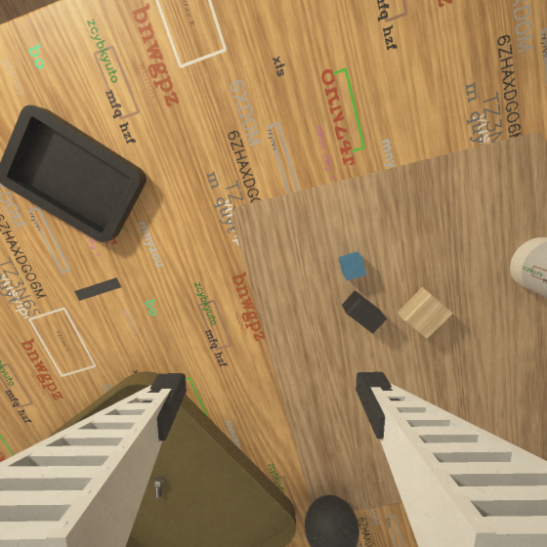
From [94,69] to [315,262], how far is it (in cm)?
23.6

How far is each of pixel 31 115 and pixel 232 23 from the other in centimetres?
16.9

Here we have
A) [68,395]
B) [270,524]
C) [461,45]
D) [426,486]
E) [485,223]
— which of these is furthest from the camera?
[270,524]

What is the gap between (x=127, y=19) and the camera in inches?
10.21

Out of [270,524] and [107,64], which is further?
[270,524]

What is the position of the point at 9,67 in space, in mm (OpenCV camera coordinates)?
(-206, -160, 269)

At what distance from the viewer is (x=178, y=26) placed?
0.261m

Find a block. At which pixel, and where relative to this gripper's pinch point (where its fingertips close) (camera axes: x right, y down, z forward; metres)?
[363, 312], offset (0.079, -0.002, 0.186)

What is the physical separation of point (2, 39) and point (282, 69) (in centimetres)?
21.6

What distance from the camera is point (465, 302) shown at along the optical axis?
321mm

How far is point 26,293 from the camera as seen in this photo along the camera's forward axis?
1.056 feet

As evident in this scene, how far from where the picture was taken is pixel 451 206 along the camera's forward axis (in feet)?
0.971

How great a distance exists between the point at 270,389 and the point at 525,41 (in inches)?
14.36

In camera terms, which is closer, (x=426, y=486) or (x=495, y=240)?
(x=426, y=486)

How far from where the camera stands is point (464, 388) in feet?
1.139

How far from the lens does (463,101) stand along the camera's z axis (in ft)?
0.901

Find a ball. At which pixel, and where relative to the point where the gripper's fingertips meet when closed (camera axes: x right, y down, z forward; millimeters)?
(331,524), offset (58, 213, 229)

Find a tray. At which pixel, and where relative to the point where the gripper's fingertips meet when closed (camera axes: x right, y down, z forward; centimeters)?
(70, 174), offset (-16.9, -11.9, 17.6)

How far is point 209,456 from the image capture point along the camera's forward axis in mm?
371

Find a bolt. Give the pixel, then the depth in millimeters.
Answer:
[158,484], 370 millimeters

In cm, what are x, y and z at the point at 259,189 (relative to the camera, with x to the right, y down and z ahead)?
(-1.2, -7.1, 29.5)
